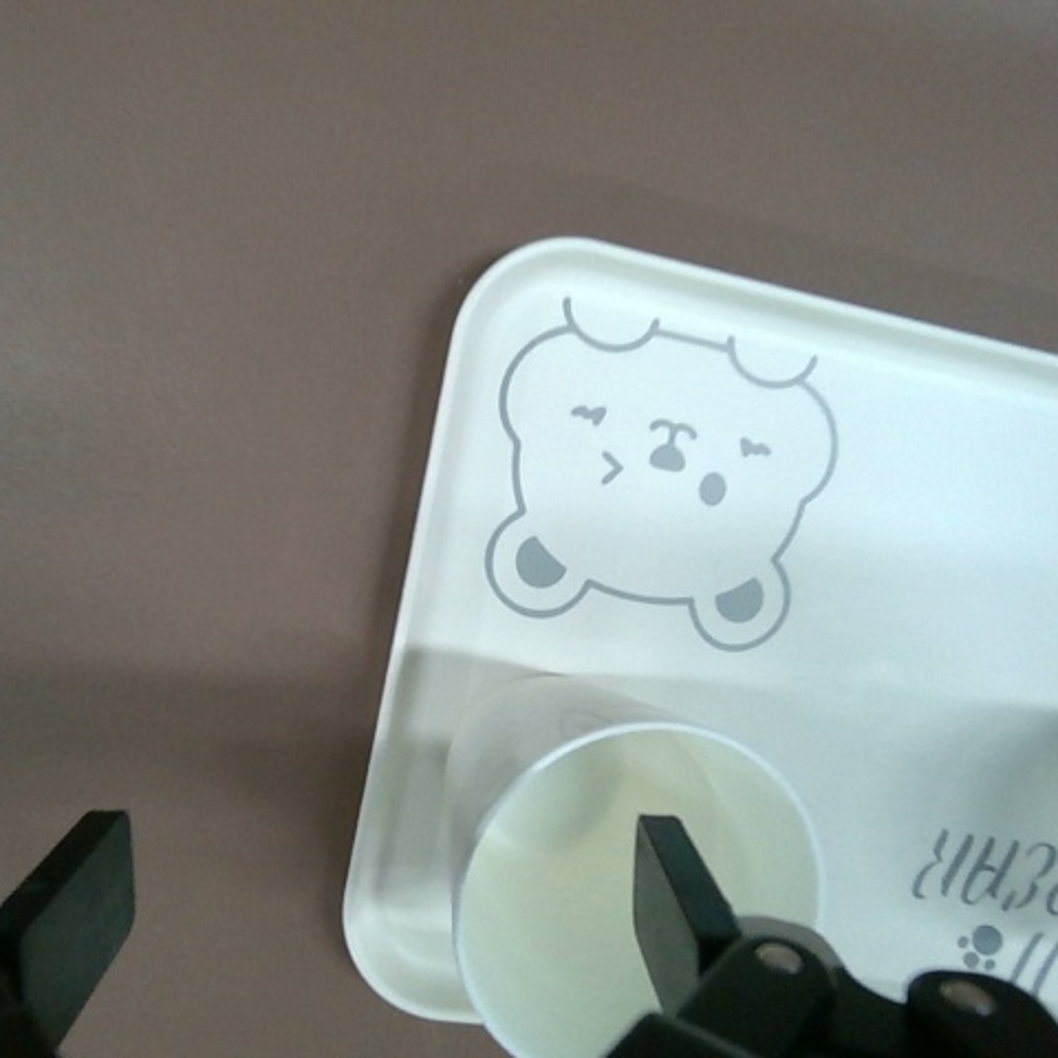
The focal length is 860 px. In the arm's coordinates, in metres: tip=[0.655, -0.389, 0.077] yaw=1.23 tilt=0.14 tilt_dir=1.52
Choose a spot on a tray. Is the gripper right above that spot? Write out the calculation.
Tray: at (957, 554)
Where the gripper would land: (364, 749)
Offset right in the image: about 0.183 m
Offset up in the image: about 0.050 m
Image right, in the arm's axes = (cos(yaw), sin(yaw)) = (cos(1.23), sin(1.23)) = (0.334, 0.942)
Image up, in the arm's axes = (-sin(yaw), cos(yaw)) = (-0.942, 0.334)
Move = offset right * image right + offset up * image up = 0.183 * (0.334, 0.942) + 0.050 * (-0.942, 0.334) = (0.014, 0.189) m
Goal = tip + move = (0.655, -0.389) + (0.014, 0.189) = (0.669, -0.200) m
Length of the move = sqrt(0.014^2 + 0.189^2) = 0.190 m
Lined up (within 0.02 m)? 0.190 >= 0.02, so no
